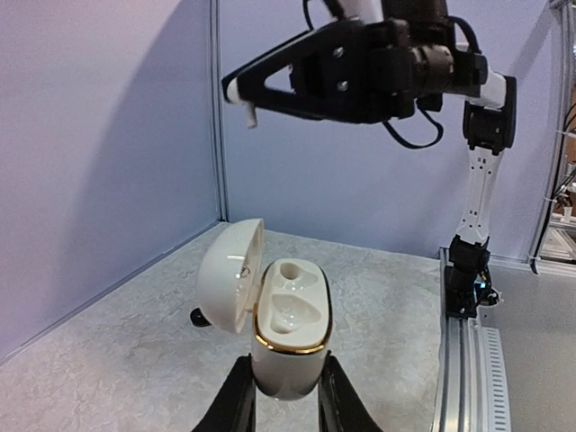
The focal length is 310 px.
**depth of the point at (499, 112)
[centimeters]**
Estimated at 40.2 centimeters.

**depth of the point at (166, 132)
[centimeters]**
Estimated at 79.0 centimeters.

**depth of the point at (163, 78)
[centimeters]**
Estimated at 74.0 centimeters.

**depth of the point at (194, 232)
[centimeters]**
Estimated at 96.8 centimeters.

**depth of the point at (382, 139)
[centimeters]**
Estimated at 78.6 centimeters.

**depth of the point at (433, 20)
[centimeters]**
Estimated at 19.9 centimeters.

